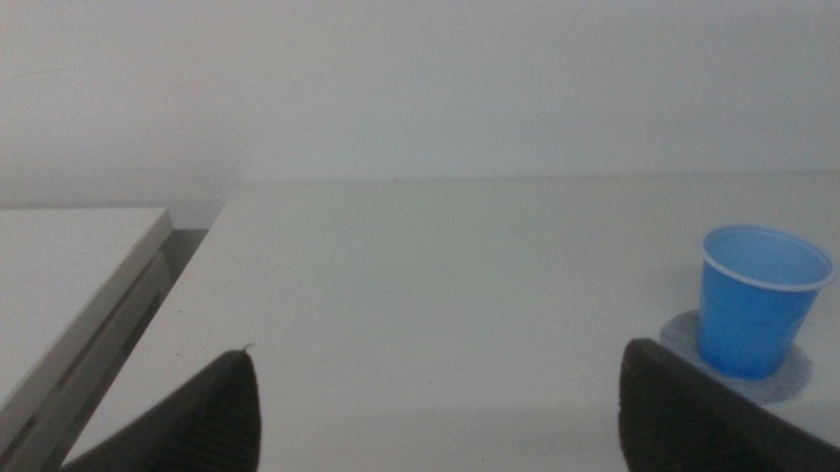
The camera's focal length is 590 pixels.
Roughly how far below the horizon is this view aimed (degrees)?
30°
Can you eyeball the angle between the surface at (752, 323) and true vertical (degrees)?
9°
